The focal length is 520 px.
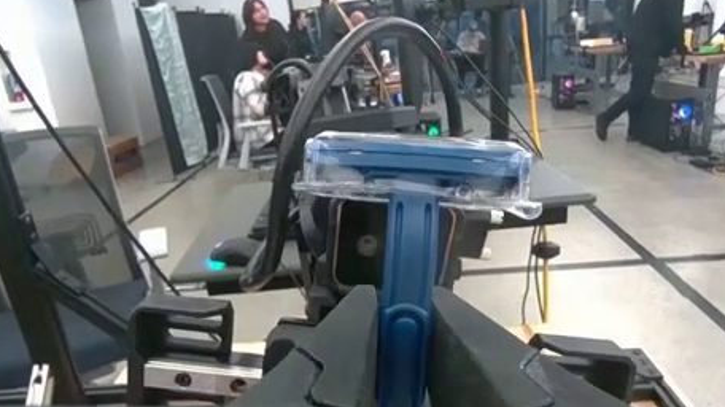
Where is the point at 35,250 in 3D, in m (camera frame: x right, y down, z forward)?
(-0.366, 0.053, 0.568)

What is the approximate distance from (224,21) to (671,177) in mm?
4207

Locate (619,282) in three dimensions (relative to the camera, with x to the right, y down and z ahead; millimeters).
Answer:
(1298, 400, 2593)

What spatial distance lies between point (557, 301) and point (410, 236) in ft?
8.574

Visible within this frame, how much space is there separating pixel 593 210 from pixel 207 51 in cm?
376.2

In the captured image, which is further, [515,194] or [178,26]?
[178,26]

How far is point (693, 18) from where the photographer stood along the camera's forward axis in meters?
4.558

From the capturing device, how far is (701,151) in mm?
4367

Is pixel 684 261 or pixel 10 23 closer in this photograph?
pixel 684 261

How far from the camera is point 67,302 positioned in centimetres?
58.1

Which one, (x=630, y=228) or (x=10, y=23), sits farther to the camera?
(x=10, y=23)

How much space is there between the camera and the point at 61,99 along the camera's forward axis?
5.007m

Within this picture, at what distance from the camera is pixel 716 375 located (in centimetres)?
188.1

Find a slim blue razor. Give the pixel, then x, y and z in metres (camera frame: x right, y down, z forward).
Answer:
(404,286), at (0.008, 0.015, 0.093)

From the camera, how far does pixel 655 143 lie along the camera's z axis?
4.756m

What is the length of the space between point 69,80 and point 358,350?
595.2 cm

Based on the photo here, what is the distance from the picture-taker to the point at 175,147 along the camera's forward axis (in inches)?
200.87

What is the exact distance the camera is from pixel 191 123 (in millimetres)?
5151
